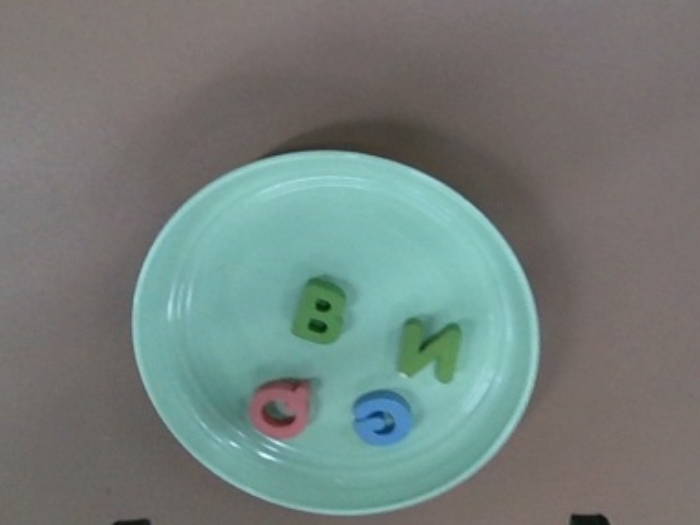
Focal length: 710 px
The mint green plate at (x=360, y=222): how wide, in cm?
Close to 19.8 centimetres.
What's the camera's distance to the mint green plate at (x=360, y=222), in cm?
Roughly 34.4 centimetres from the viewpoint.
